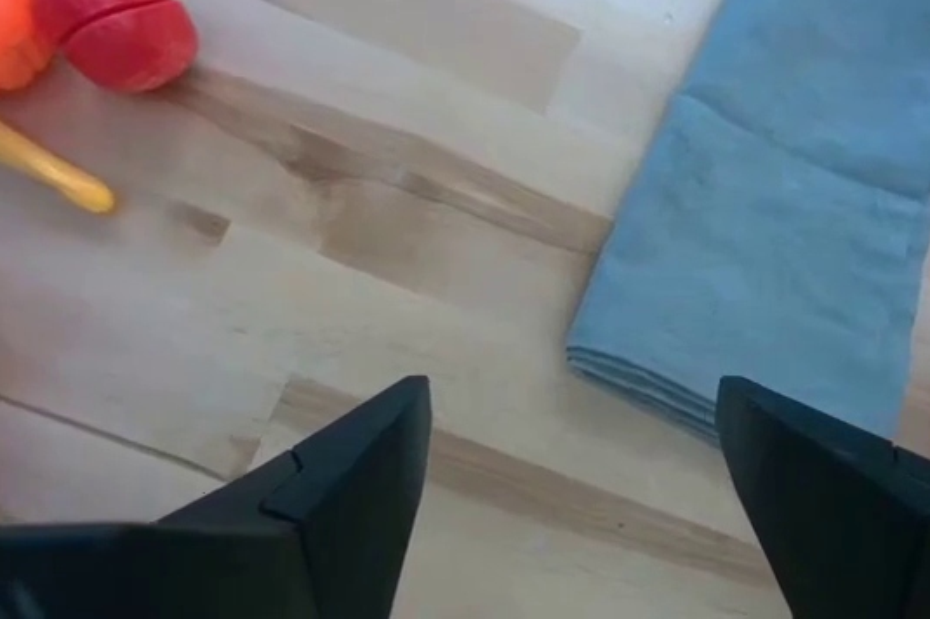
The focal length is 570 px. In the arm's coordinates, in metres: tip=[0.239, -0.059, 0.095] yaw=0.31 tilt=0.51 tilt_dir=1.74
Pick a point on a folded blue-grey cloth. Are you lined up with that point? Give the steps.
Folded blue-grey cloth: at (817, 221)
Going straight down, the gripper lands at: (542, 393)
Gap right in the image ≈ 0.114 m
Gap up in the image ≈ 0.071 m
Image right, in the arm's axes = (cos(yaw), sin(yaw)) = (cos(0.31), sin(0.31)) = (0.952, 0.305)
Image up, in the arm's axes = (-sin(yaw), cos(yaw)) = (-0.305, 0.952)
Move = gap right × image right + gap up × image up = 0.114 × (0.952, 0.305) + 0.071 × (-0.305, 0.952) = (0.087, 0.102) m
Target = tip + move = (0.239, -0.059) + (0.087, 0.102) = (0.326, 0.043) m
Distance to move = √(0.087² + 0.102²) = 0.134 m
Lined up (within 0.02 m)? 0.134 ≥ 0.02, so no
